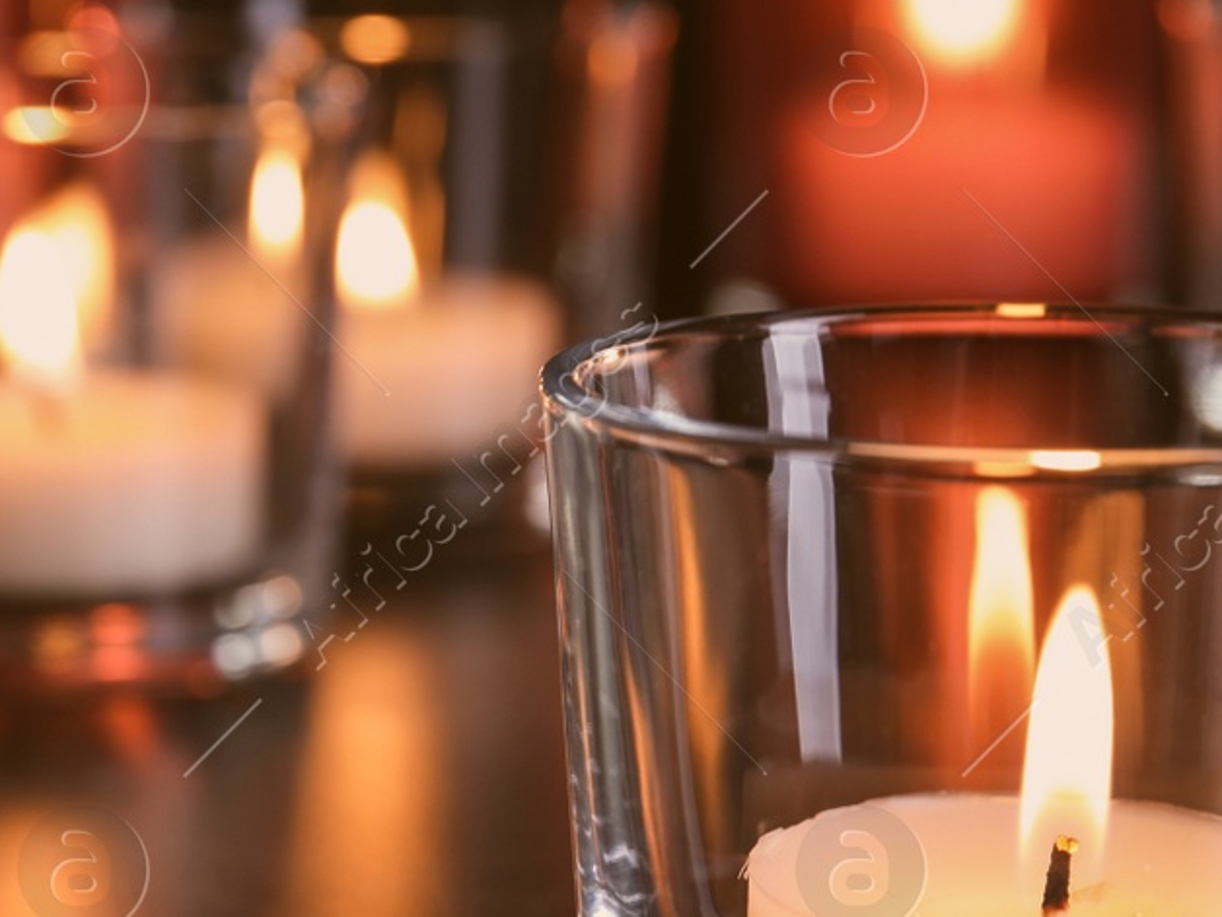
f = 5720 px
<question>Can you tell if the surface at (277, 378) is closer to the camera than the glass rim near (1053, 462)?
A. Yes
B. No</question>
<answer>B.</answer>
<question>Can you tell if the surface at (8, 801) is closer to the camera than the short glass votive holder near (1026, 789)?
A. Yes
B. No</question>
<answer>B.</answer>
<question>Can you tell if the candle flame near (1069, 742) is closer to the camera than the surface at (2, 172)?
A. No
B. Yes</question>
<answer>B.</answer>
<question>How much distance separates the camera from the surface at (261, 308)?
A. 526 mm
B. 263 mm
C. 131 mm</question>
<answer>A.</answer>
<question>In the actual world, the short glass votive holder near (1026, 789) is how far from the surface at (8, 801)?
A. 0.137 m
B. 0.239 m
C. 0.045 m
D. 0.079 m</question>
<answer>A.</answer>
